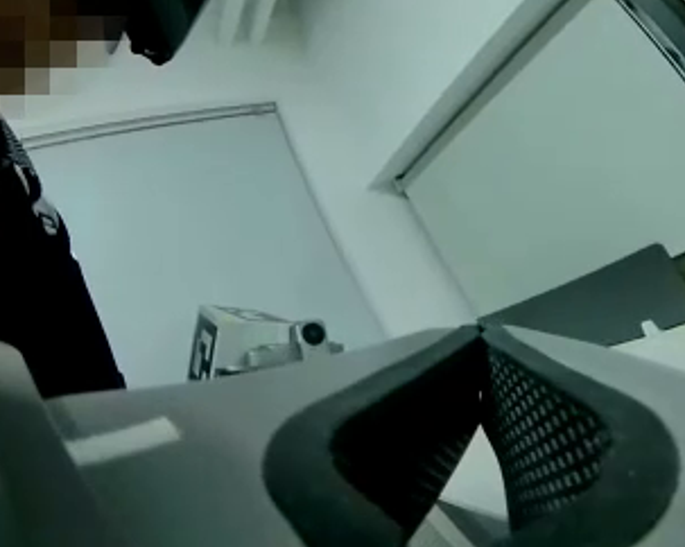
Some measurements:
What is the depth value of pixel [545, 109]?
Answer: 79.3 cm
does pixel [224, 197] exceed 100 cm in distance from the camera
Reply YES or NO.
Answer: YES
Camera-to-pixel [591, 30] range?
Answer: 57.6 cm
please estimate depth for pixel [222, 89]
Answer: 143.8 cm
